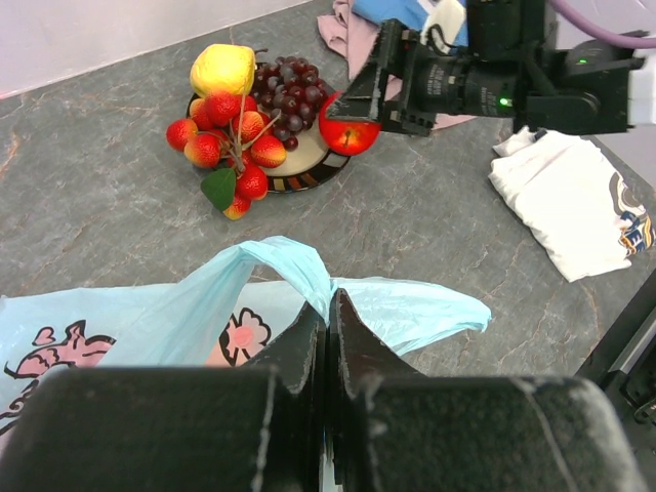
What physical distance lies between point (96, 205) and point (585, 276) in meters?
0.639

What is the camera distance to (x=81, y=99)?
20.23 inches

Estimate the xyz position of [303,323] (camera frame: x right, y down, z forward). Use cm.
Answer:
(-0.8, 2.1, 10.9)

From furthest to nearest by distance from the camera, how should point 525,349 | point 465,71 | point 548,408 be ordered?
point 525,349
point 465,71
point 548,408

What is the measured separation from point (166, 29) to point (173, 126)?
213 millimetres

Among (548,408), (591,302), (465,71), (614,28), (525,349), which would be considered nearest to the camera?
(548,408)

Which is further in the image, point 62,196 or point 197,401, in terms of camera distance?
point 62,196

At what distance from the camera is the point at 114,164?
1.589 ft

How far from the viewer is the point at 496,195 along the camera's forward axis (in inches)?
23.22

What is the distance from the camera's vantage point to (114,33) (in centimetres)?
52.5

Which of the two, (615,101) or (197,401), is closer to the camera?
(197,401)

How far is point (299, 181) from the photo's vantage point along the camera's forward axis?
19.73 inches

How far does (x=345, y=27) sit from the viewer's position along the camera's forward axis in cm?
66.2

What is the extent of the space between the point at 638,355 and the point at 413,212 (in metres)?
0.345

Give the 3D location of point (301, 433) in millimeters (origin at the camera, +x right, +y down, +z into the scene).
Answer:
(-4, 24, 52)

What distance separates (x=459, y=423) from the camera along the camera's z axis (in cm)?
3.1

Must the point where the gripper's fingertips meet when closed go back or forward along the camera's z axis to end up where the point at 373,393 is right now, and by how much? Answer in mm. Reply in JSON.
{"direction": "back", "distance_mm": 114}

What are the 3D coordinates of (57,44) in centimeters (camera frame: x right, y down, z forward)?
(-34.2, -25.1, 49.1)

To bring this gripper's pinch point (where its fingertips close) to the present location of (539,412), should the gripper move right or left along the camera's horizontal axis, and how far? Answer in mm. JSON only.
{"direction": "right", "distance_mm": 18}

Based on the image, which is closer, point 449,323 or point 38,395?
point 38,395

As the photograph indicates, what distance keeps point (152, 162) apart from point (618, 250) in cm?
64.3

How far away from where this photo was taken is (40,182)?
45.5 cm

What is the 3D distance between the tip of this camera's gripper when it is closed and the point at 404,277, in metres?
0.361

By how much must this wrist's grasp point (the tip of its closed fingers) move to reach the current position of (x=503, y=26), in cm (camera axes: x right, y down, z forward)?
(14.2, -20.1, 17.8)

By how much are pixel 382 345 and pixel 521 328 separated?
471mm

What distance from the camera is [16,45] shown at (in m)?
0.464

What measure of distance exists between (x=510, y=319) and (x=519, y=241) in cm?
12.0
